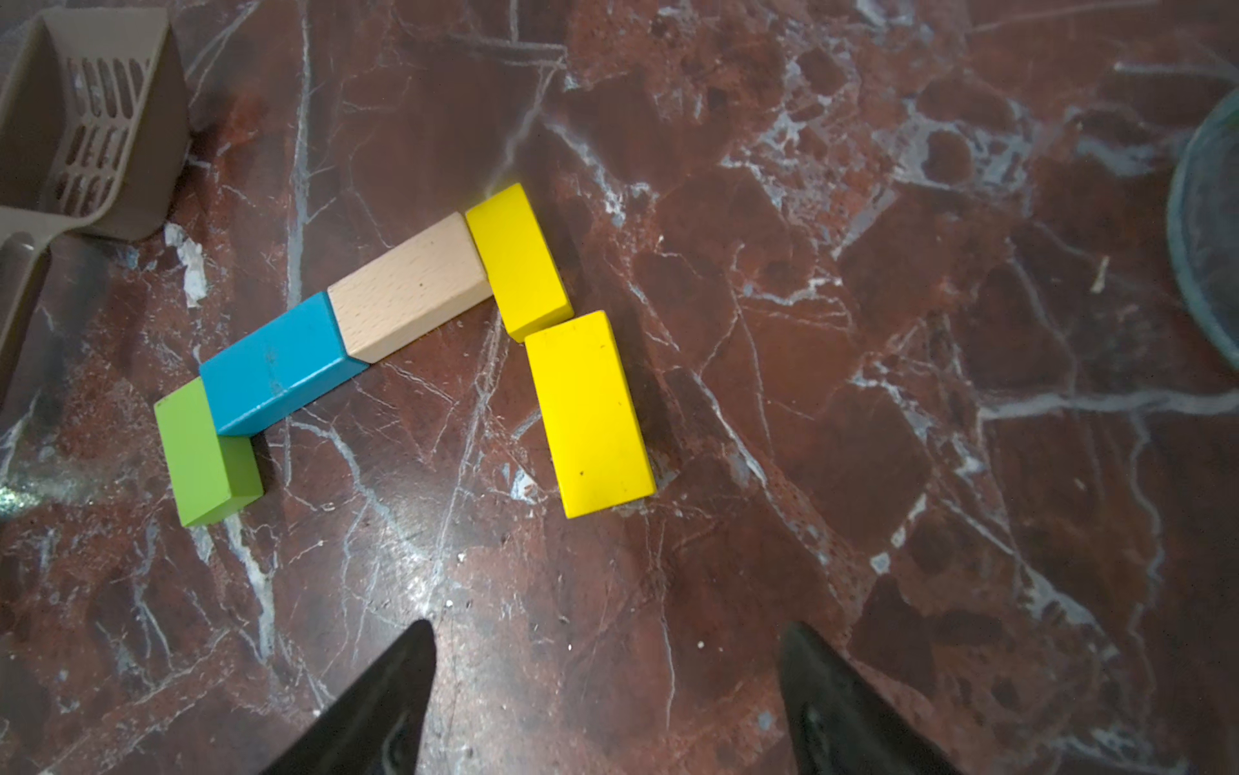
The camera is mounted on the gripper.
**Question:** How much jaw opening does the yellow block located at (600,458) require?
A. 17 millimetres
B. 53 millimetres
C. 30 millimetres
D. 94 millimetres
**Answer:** C

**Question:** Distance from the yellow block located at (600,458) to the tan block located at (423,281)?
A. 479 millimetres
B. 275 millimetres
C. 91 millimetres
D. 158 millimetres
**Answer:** C

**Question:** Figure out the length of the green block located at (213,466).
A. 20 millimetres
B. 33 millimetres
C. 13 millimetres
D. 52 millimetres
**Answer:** D

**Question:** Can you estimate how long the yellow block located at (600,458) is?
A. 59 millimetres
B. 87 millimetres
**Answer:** A

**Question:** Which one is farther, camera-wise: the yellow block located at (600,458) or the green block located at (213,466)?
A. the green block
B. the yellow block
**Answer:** A

